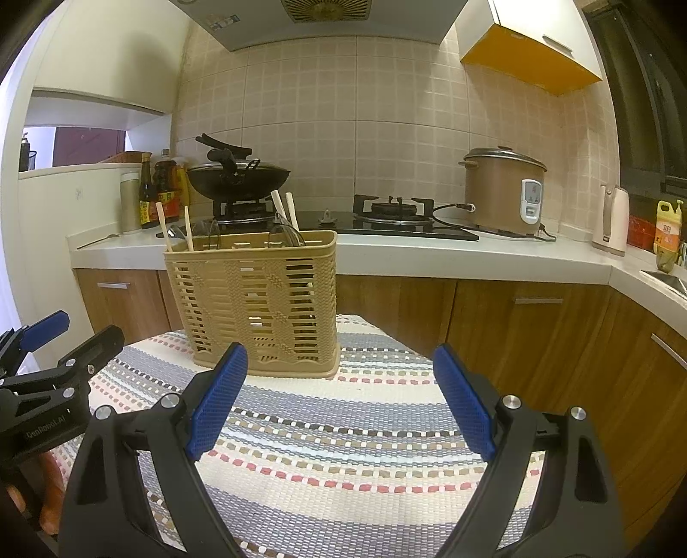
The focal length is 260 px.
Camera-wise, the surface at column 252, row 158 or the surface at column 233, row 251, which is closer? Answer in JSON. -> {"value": "surface at column 233, row 251"}
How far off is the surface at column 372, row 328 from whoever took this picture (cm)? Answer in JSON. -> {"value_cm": 37.1}
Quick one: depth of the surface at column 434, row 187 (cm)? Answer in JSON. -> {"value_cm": 93.0}
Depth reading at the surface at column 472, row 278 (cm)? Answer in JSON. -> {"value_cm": 41.8}
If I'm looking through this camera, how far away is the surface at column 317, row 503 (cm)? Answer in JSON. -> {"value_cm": 13.8}
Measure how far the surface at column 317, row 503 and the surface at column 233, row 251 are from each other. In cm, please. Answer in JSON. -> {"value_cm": 22.0}
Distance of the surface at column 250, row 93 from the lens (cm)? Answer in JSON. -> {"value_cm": 83.2}
